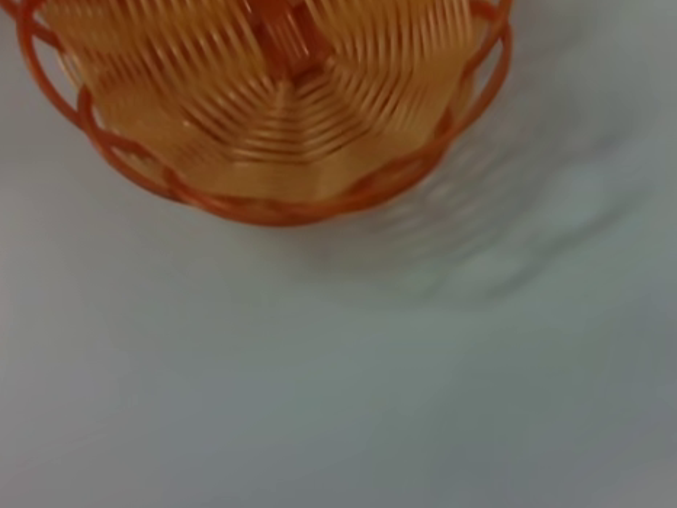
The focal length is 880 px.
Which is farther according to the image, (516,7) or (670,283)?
(516,7)

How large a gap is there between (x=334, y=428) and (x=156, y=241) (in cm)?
7.1

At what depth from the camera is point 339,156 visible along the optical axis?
9.09 inches

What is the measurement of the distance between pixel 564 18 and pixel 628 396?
108 millimetres

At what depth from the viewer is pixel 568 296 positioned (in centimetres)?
22.7

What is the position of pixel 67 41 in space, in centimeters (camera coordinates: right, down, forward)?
(-6.7, -5.3, 22.8)

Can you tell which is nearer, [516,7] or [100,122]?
[100,122]

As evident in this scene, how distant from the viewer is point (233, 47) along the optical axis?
0.815 feet

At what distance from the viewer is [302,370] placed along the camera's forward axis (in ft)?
0.753

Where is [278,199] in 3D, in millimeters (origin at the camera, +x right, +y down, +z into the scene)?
(-15, -13, 217)

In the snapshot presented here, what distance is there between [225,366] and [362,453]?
43 mm

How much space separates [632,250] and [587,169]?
2.5 cm

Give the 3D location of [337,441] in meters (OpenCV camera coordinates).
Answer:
(0.000, 0.048, 0.223)

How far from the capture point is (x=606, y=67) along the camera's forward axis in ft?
0.799

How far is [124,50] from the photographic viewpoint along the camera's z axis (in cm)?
24.0

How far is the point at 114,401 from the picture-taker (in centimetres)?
23.3

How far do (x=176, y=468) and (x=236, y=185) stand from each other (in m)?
0.074

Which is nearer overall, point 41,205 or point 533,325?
point 533,325

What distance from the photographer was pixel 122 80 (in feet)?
0.767

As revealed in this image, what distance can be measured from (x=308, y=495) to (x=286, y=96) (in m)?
0.106

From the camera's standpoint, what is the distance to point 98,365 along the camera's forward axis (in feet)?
0.776
